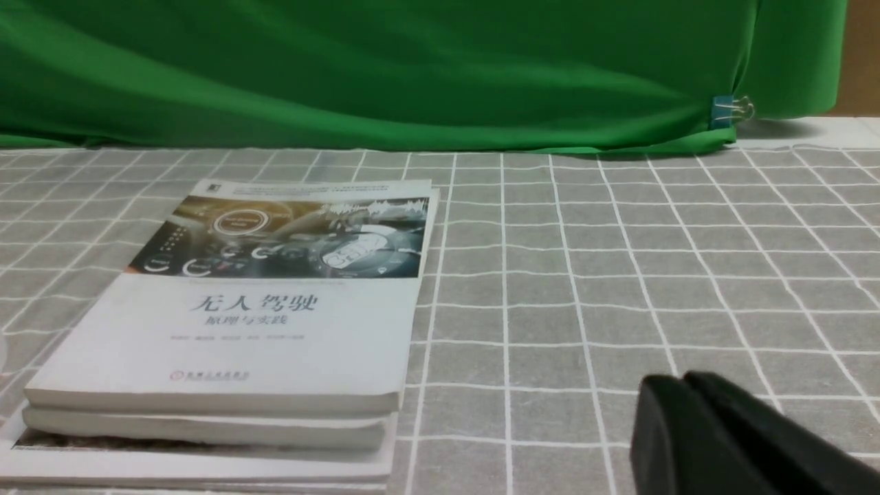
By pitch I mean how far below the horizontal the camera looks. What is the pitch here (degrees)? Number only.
31
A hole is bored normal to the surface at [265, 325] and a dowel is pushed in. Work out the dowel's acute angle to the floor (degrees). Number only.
88
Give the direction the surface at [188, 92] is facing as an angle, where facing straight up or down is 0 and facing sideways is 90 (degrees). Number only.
56
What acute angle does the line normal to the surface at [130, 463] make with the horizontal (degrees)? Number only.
89
